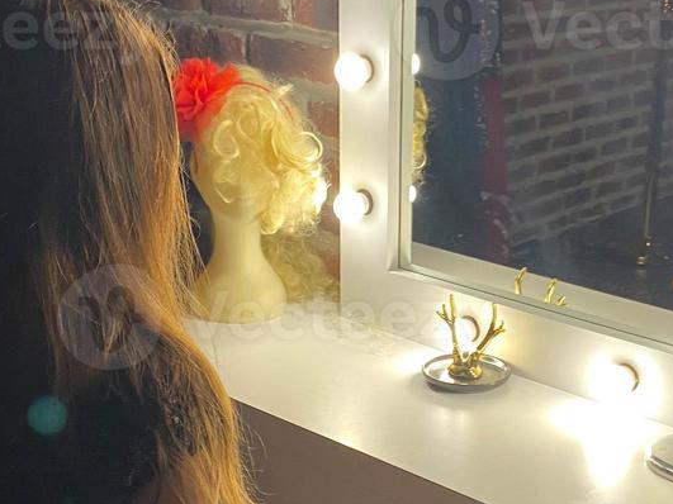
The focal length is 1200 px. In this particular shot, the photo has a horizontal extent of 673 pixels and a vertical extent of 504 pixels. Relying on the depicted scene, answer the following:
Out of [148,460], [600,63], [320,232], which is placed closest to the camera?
[148,460]

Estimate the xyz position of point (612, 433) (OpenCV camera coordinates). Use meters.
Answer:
(0.33, 0.22, 1.42)

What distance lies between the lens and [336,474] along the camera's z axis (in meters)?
1.41

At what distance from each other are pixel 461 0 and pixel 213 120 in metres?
0.37

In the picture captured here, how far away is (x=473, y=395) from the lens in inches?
60.0

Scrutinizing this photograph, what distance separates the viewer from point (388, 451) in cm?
136

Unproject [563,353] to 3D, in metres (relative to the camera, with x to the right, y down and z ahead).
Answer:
(0.29, 0.13, 1.54)

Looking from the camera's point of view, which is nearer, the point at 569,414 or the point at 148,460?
the point at 148,460

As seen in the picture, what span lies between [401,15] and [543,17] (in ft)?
0.73

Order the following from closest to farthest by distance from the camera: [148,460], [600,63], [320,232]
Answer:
1. [148,460]
2. [600,63]
3. [320,232]

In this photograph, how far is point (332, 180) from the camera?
1.85 m

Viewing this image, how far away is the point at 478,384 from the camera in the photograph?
60.1 inches

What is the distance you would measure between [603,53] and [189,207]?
654 millimetres

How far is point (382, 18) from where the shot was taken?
167 centimetres

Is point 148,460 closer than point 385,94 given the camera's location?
Yes

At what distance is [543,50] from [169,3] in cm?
76

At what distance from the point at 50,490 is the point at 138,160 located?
0.30 meters

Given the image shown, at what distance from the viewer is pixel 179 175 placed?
1172 millimetres

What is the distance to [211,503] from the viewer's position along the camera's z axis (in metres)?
1.03

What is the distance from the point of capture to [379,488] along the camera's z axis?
1.36m

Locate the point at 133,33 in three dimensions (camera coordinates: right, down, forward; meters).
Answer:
(-0.18, -0.19, 1.10)

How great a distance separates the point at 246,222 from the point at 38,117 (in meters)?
0.71
